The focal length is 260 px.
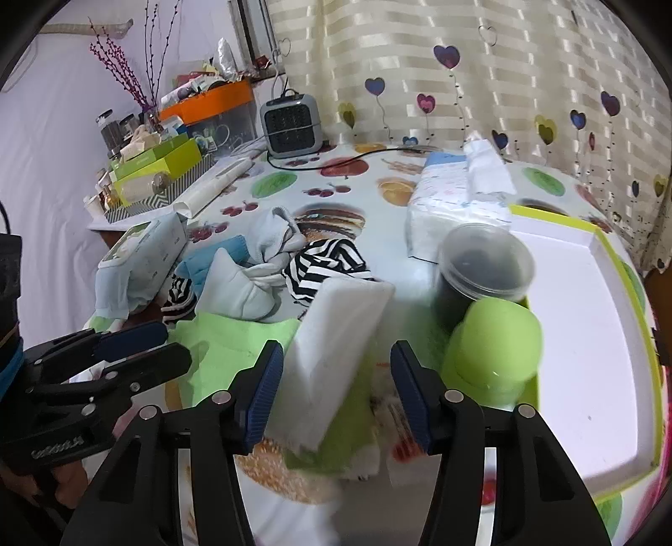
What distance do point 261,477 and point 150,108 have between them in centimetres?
108.3

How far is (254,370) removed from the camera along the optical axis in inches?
3.65

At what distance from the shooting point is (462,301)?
14.8 cm

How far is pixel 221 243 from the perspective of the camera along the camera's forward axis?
0.242 metres

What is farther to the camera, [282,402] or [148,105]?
[148,105]

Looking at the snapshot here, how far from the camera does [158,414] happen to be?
0.061 m

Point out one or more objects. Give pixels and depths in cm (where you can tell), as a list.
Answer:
- green-capped bottle (496, 348): 10.5 cm
- yellow-rimmed tray (630, 294)
- green cloth (235, 336): 15.8 cm
- dark jar (482, 264): 14.4 cm
- tissue pack (454, 206): 18.3 cm
- folded white towel (336, 348): 12.4 cm

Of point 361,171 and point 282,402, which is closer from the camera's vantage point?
point 282,402

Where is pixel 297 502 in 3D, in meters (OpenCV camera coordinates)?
(-0.023, 0.135, 0.114)

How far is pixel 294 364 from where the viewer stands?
12.4 cm

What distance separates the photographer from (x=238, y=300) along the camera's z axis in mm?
185

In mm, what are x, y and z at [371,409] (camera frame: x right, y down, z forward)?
(20, 69, 128)

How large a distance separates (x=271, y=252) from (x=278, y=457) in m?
0.173

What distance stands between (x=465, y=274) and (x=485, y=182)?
0.090 metres

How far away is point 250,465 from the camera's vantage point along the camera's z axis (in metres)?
0.134

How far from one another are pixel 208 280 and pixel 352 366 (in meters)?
0.141

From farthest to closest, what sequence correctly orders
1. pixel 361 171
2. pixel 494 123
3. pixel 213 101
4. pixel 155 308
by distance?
1. pixel 213 101
2. pixel 494 123
3. pixel 361 171
4. pixel 155 308

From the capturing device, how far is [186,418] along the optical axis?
66 mm
